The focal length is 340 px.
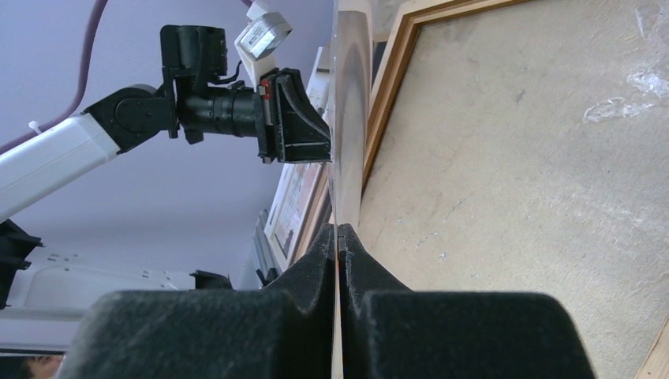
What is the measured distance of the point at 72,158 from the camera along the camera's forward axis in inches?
14.15

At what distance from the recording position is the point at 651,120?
0.584 feet

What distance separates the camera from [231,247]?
31.90 inches

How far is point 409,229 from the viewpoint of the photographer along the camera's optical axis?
33.1 centimetres

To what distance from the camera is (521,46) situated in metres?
0.261

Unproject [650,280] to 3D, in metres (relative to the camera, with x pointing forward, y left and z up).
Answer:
(0.165, -0.151, -0.041)

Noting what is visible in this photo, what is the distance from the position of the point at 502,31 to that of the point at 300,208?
39.5cm

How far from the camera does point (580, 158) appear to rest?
20.6 cm

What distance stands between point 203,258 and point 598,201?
2.544 feet

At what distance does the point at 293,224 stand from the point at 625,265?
1.577ft

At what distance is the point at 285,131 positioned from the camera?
15.14 inches

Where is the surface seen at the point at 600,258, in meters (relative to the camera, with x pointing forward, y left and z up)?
(0.185, -0.142, -0.034)

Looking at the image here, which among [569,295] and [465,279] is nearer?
[569,295]

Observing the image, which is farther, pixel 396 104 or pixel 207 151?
pixel 207 151

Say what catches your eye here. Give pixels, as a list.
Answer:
- clear pane [348,118]

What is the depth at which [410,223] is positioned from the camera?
33.1 centimetres

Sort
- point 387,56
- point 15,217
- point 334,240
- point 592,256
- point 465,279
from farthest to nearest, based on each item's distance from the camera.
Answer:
1. point 15,217
2. point 387,56
3. point 465,279
4. point 592,256
5. point 334,240

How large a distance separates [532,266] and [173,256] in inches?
29.42
